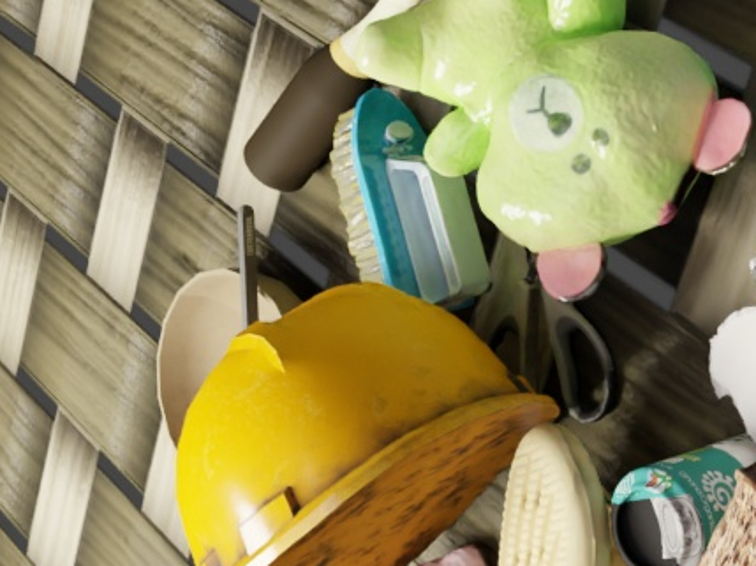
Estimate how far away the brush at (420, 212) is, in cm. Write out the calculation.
Edges: (376, 87), (432, 304)
Real size across the line of sight ≈ 12.8 cm
Size in pixels = √((432 - 376)² + (304 - 87)²) = 224 px
Focal length ≈ 1620 px
Distance from the camera = focal length · real size / size in pixels = 1620 · 12.8 / 224 = 92.6 cm
